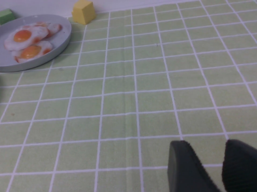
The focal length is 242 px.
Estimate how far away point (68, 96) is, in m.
0.356
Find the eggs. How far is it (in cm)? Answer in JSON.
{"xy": [26, 38], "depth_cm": 46.9}
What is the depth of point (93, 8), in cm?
51.1
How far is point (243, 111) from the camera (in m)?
0.289
